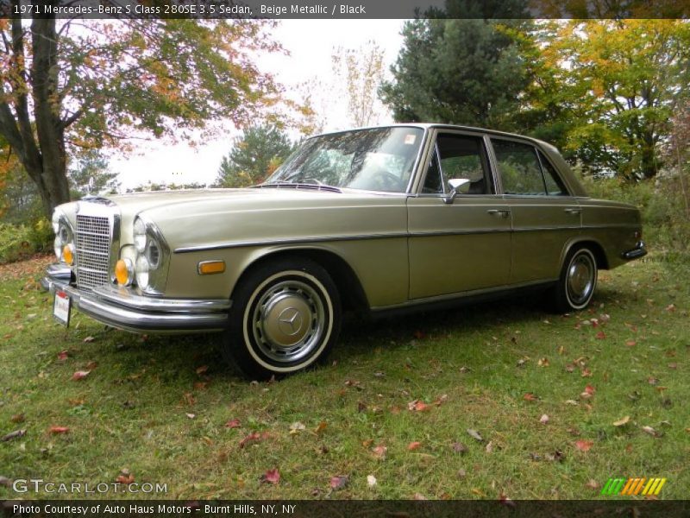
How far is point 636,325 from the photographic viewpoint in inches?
194

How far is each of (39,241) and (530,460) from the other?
12062mm

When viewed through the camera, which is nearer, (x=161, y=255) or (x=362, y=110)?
(x=161, y=255)

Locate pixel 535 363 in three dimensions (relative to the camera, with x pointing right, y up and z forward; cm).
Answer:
(137, -76, 380)

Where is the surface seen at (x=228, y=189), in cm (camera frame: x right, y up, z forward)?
(-84, 50, 380)

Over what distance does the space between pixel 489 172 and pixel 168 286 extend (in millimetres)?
2961

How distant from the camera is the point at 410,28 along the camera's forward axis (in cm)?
2066

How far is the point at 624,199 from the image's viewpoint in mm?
12742

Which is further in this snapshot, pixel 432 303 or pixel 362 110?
pixel 362 110

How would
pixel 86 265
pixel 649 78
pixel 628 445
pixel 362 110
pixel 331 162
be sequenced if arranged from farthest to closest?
1. pixel 362 110
2. pixel 649 78
3. pixel 331 162
4. pixel 86 265
5. pixel 628 445

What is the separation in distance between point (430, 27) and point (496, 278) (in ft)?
59.5

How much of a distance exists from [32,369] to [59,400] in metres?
0.73

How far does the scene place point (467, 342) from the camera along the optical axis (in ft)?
13.9

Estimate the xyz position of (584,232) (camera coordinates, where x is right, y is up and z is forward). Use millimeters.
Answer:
(2431, 267, 5340)

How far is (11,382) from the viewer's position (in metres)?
3.35

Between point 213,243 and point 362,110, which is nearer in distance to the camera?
point 213,243

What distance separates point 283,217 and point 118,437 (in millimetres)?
1496

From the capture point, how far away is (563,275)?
17.3 ft

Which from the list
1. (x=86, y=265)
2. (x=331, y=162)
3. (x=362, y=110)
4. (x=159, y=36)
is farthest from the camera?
(x=362, y=110)

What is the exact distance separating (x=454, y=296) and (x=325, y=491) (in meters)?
2.27

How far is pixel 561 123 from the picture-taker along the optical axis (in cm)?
1958

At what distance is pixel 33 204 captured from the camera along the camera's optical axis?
685 inches

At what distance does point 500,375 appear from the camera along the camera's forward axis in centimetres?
351
